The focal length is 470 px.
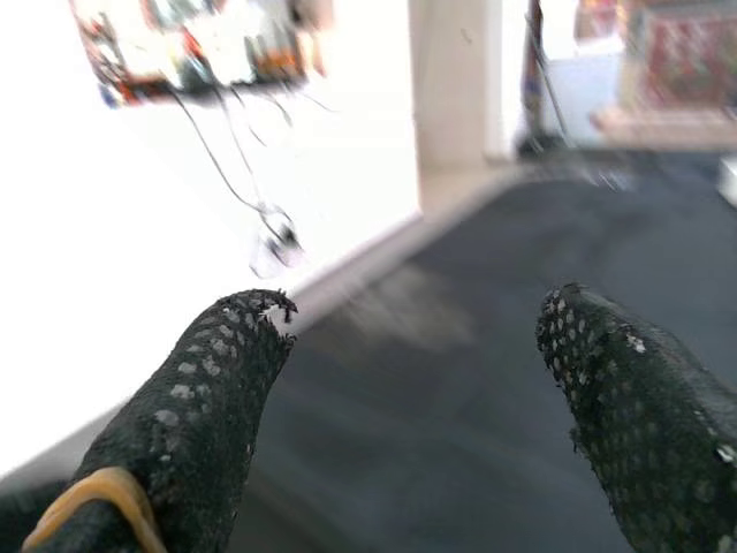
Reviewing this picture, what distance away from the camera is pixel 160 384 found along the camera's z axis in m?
0.064

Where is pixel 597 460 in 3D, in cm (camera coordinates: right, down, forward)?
(3.8, 3.1, 7.6)

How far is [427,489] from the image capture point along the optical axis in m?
0.201

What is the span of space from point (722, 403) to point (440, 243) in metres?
0.390

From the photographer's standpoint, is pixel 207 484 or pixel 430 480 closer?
pixel 207 484

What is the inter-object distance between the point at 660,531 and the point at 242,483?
61 millimetres

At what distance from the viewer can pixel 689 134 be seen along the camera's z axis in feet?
2.838

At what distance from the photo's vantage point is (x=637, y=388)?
2.65 inches

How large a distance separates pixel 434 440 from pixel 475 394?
0.039 meters

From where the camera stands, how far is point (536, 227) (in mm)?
457

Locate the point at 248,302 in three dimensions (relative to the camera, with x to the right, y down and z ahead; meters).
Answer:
(-0.023, 0.006, 0.087)

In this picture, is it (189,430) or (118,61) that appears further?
(118,61)

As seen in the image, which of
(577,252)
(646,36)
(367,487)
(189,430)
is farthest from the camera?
(646,36)

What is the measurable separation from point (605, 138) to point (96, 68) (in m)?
1.087

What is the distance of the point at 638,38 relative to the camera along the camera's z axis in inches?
35.70

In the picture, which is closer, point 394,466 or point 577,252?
point 394,466

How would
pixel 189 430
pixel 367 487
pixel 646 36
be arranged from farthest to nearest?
pixel 646 36, pixel 367 487, pixel 189 430

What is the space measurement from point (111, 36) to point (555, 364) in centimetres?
120.4

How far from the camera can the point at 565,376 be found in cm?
8.6

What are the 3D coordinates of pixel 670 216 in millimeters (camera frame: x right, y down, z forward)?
(293, -52, 446)

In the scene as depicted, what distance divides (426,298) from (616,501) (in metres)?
0.281

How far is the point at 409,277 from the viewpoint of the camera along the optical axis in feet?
1.276

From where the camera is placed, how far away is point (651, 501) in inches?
2.55
